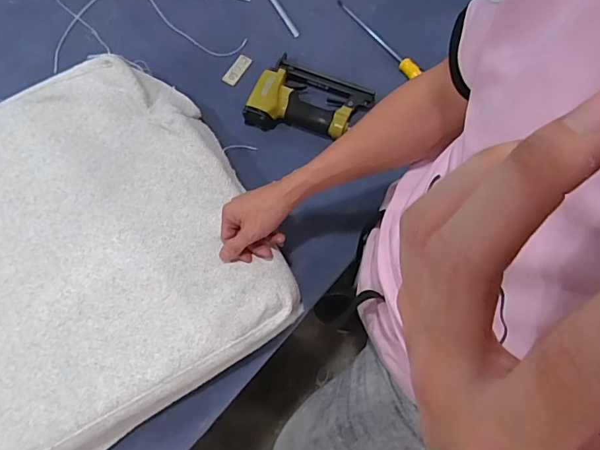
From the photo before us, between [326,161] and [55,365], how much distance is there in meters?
0.432

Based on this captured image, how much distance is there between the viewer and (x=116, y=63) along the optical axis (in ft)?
2.285

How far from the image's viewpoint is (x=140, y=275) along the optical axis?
0.631m

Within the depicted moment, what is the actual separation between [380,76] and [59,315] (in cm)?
61.6

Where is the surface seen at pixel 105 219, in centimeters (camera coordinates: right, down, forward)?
(-27.6, -1.0, 64.8)

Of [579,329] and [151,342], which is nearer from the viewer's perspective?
[579,329]

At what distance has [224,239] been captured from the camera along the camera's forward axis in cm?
62.4

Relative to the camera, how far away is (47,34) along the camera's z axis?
2.671ft

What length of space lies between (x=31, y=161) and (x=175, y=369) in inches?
14.57

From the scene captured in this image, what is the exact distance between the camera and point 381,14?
80.3 centimetres

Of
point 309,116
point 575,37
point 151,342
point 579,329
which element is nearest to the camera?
point 579,329

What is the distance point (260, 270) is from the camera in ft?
2.075

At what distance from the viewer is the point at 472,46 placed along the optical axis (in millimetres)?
352

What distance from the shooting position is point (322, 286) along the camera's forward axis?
73.0cm

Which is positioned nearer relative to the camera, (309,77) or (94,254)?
(94,254)

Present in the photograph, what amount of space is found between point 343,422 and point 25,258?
0.489 m

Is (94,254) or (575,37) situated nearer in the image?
(575,37)

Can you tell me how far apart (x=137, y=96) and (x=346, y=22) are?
400mm

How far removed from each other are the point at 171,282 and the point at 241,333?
118 mm

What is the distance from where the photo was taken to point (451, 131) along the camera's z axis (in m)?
0.459

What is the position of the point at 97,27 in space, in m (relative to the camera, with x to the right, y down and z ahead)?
(-0.376, -0.367, 0.807)

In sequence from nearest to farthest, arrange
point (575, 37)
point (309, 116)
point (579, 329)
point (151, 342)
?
point (579, 329) → point (575, 37) → point (151, 342) → point (309, 116)

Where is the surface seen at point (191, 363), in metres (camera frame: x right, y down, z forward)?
(-0.139, 0.173, 0.604)
